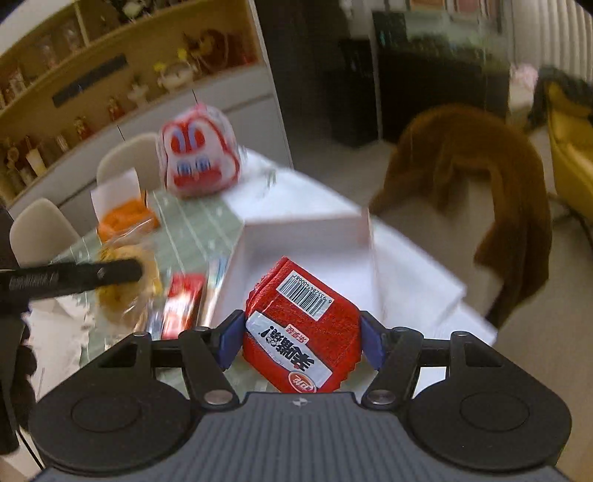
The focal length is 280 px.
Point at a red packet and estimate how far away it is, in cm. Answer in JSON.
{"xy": [302, 326], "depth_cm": 12.5}
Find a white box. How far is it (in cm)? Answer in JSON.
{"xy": [297, 237], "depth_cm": 45.1}
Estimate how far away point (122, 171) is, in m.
0.98
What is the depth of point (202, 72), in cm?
130.8
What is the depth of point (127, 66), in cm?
107.3
